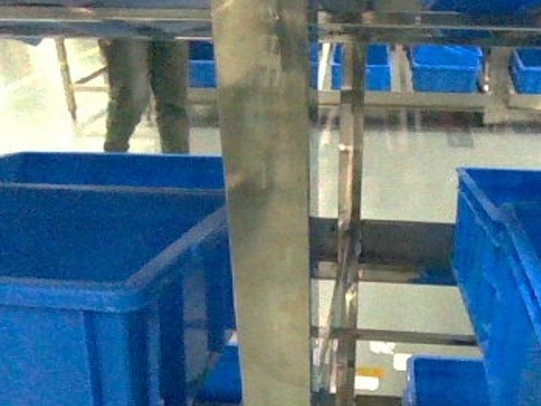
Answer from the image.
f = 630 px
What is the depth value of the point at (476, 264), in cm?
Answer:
It's 77.0 cm away.
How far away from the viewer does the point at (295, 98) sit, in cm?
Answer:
26.1 cm or so.
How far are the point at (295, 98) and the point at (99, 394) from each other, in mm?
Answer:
It comes to 293 mm.
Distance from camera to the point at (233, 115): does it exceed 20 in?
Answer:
No.
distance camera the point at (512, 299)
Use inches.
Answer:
Looks like 19.9 in.
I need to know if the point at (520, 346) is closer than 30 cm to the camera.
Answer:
No.
